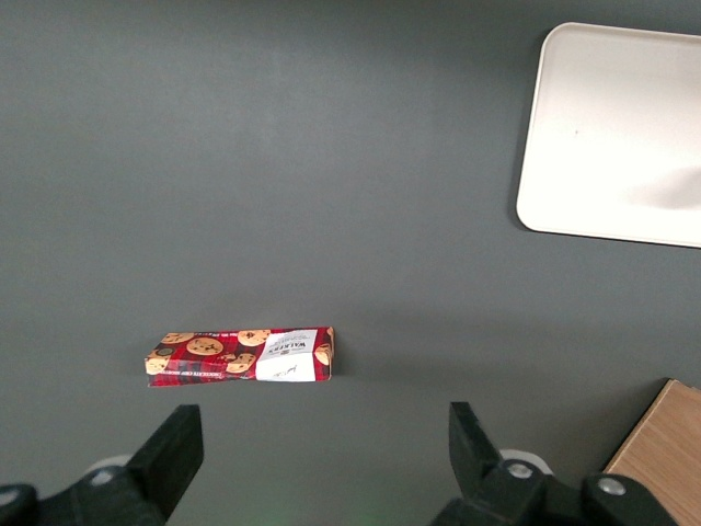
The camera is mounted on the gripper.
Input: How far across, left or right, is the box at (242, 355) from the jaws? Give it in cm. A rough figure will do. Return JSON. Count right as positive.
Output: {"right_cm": -13}
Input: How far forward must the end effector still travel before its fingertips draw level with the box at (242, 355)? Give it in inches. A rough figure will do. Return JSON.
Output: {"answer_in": 15}
